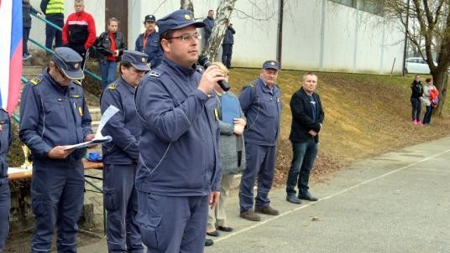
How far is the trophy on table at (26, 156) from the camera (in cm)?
561.7
